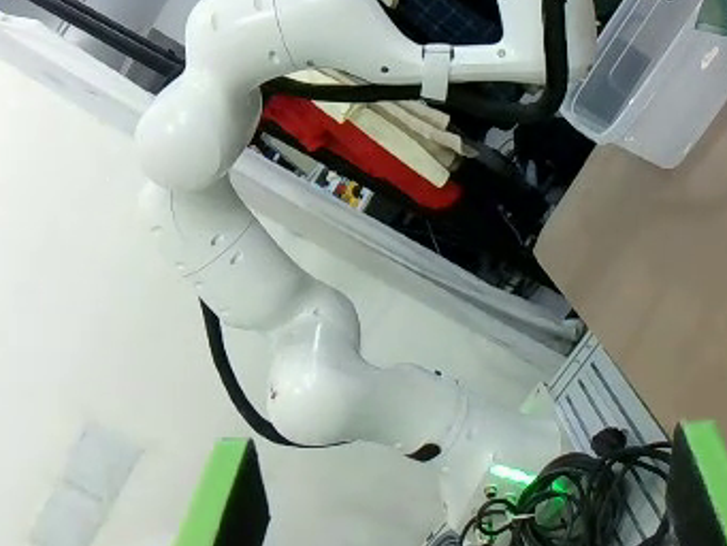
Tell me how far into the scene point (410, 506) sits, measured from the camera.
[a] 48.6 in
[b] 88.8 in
b

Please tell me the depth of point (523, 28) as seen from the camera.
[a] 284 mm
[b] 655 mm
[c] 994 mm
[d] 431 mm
b

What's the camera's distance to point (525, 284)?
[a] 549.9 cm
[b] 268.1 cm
b

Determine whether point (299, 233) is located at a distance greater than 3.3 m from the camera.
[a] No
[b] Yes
a

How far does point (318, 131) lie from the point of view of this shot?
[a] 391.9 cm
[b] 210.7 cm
b

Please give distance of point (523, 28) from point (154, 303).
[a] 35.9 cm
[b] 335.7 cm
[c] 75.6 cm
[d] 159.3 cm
d

